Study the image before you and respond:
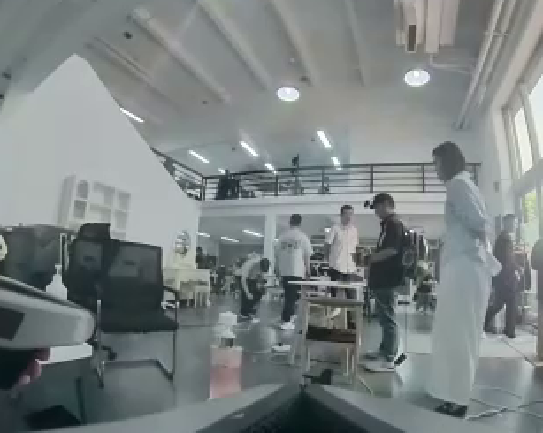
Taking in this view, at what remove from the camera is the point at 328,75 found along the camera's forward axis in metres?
5.58

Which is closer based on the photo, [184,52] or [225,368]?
[225,368]

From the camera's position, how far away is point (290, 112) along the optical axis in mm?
6258

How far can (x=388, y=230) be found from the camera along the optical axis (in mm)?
2294

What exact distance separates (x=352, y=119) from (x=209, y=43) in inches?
133.17

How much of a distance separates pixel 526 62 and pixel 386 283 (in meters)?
4.33

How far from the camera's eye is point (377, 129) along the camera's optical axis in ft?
18.30

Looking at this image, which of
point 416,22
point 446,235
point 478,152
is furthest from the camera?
point 478,152

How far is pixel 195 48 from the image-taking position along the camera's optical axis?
513.5 centimetres

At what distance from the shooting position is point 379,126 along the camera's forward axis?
18.240ft

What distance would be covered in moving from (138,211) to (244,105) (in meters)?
3.76

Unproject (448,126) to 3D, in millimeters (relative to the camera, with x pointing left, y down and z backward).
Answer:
(-3722, -2060, -4991)

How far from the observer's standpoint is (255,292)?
170.88 inches

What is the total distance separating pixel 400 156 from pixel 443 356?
4905mm

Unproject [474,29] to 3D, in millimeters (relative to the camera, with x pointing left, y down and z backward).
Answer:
(-3217, -3281, -3328)

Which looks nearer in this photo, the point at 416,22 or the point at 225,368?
the point at 225,368

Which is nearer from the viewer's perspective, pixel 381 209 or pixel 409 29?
pixel 381 209

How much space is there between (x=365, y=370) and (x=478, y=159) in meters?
5.14

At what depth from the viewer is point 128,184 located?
13.938 feet

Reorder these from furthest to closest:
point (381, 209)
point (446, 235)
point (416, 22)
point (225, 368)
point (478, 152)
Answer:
point (478, 152) → point (416, 22) → point (381, 209) → point (446, 235) → point (225, 368)

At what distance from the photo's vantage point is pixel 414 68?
4.70 metres

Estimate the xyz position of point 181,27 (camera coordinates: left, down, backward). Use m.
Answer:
(1.758, -3.578, -4.608)

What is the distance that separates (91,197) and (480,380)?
504.7cm
